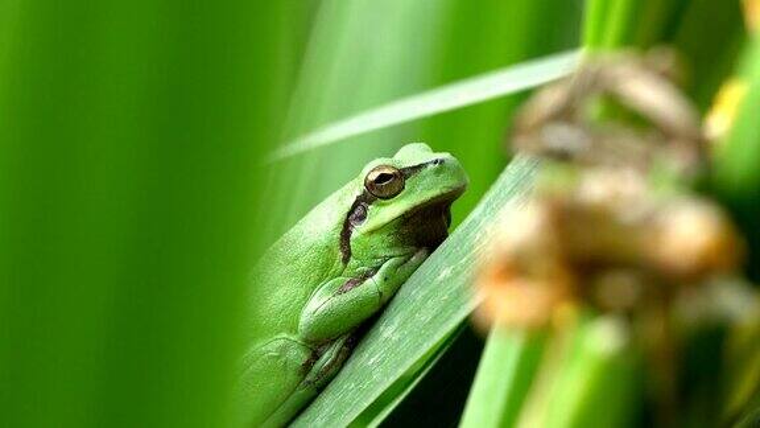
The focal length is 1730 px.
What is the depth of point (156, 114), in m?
0.164
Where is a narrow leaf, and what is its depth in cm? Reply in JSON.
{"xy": [438, 101], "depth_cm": 23.0}
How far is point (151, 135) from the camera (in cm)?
16.4
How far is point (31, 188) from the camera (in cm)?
16.3
